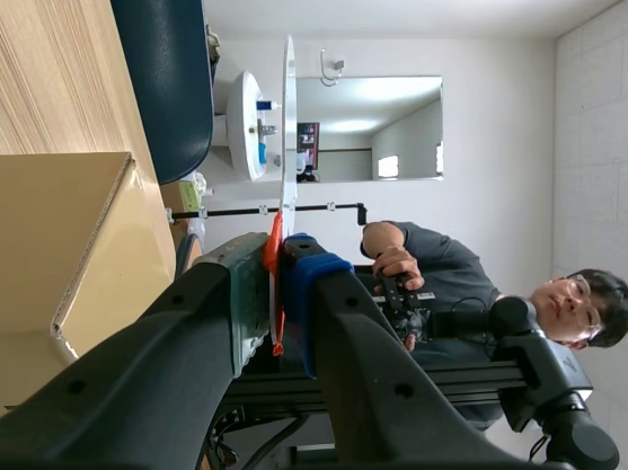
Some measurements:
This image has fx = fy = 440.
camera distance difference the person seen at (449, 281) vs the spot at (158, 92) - 0.556 meters
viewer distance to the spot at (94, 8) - 0.398 meters
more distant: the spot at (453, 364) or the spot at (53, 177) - the spot at (453, 364)
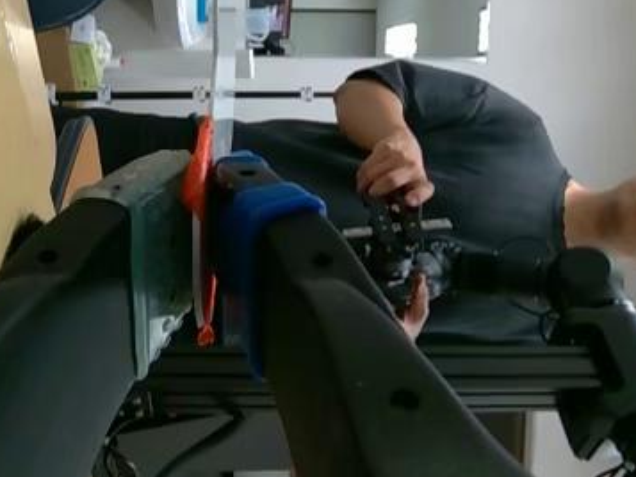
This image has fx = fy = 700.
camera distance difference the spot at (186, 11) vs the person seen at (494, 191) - 1.083 meters
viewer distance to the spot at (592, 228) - 1.140 meters
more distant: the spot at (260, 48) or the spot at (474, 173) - the spot at (260, 48)
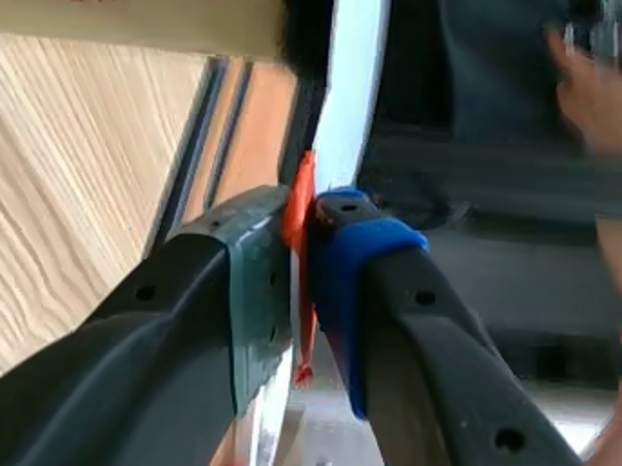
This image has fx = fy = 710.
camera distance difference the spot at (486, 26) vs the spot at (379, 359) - 0.715 meters
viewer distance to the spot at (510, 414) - 0.066 meters
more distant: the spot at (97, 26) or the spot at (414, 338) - the spot at (97, 26)
